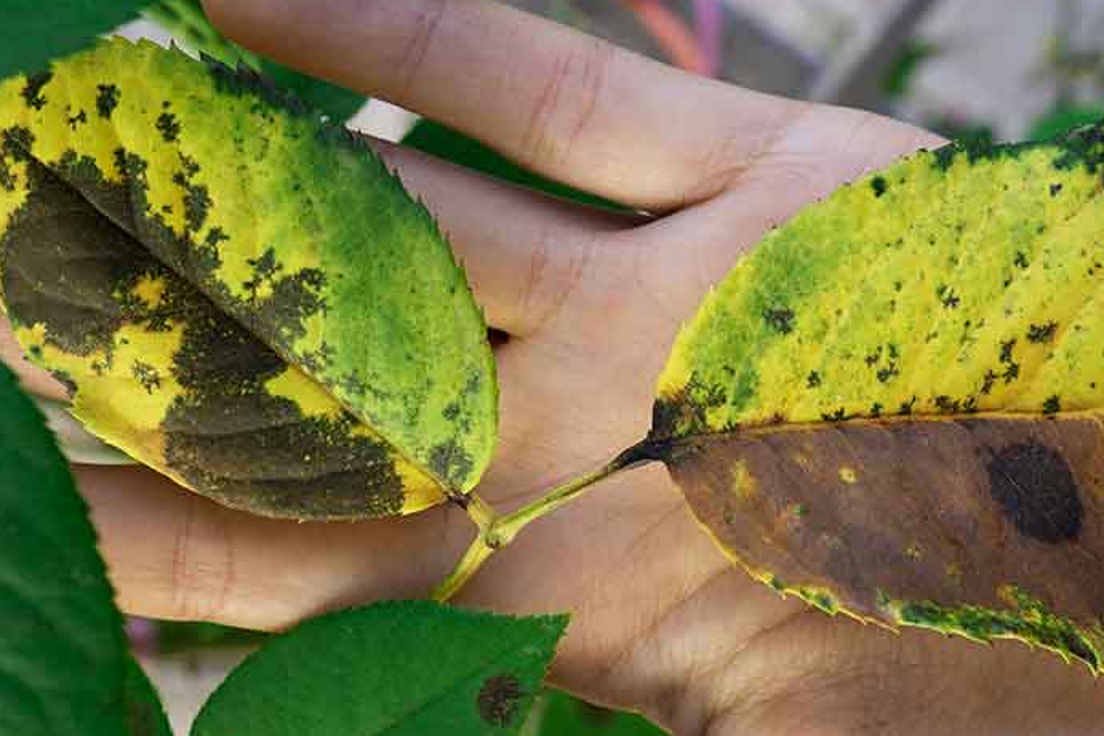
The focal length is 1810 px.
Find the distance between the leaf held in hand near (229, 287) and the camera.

7.0 in.

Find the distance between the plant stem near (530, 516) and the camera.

7.1 in.

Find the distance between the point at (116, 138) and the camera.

6.8 in.

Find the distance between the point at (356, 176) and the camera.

6.9 in.

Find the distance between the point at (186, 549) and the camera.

8.8 in.

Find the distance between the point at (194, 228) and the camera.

7.0 in.

